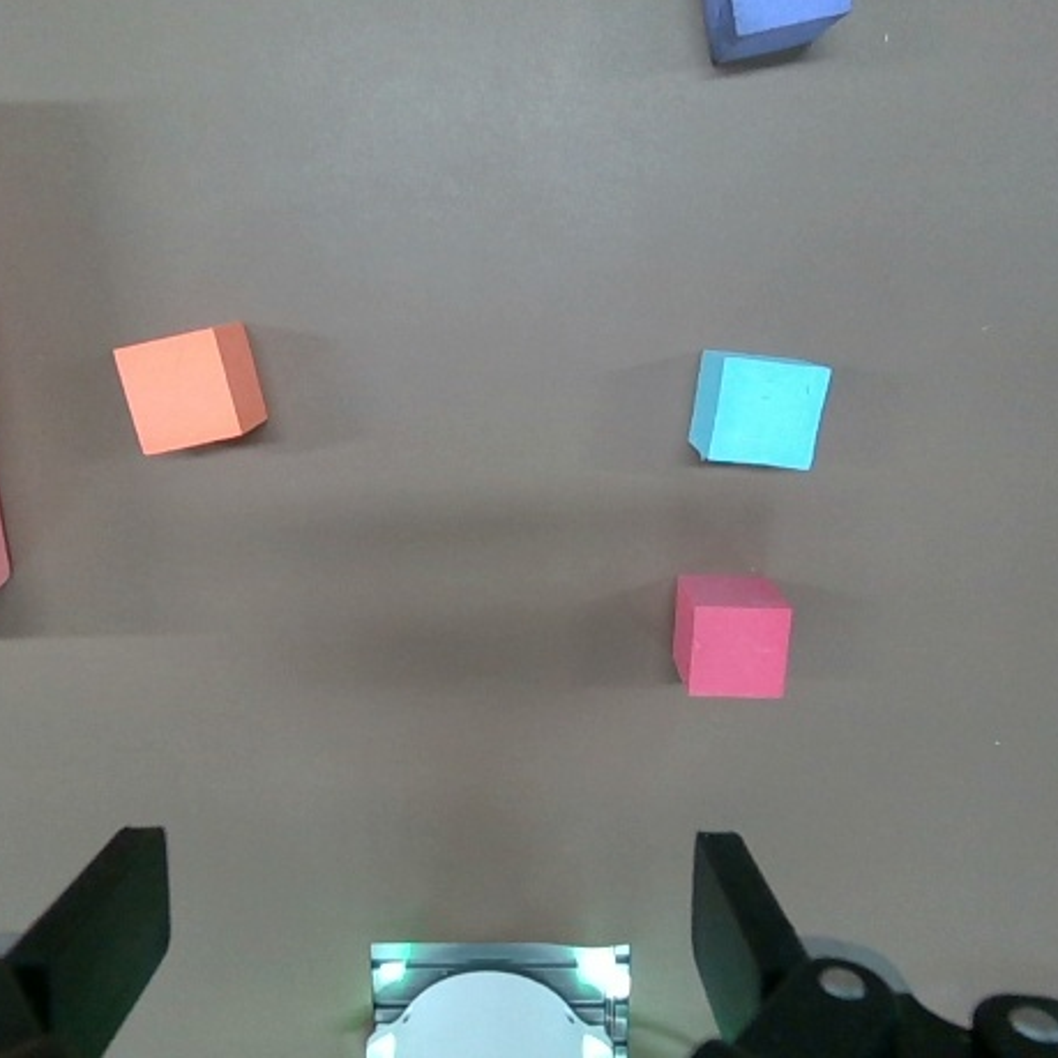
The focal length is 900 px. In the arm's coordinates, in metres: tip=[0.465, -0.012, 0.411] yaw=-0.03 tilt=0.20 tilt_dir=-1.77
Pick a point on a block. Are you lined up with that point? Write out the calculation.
Block: pixel (194, 395)
Where the gripper would land: (496, 426)
Gap right in the image: about -0.168 m
Gap up in the image: about 0.032 m
Image right, in the arm's axes = (cos(yaw), sin(yaw)) = (cos(-0.03), sin(-0.03)) = (1.000, -0.030)
Image up, in the arm's axes = (-sin(yaw), cos(yaw)) = (0.030, 1.000)
Move = gap right * image right + gap up * image up = -0.168 * (1.000, -0.030) + 0.032 * (0.030, 1.000) = (-0.167, 0.037) m
Goal = tip + move = (0.465, -0.012) + (-0.167, 0.037) = (0.298, 0.025) m
Distance to move = sqrt((-0.167)^2 + 0.037^2) = 0.171 m
Lined up (within 0.02 m)? 0.171 >= 0.02, so no
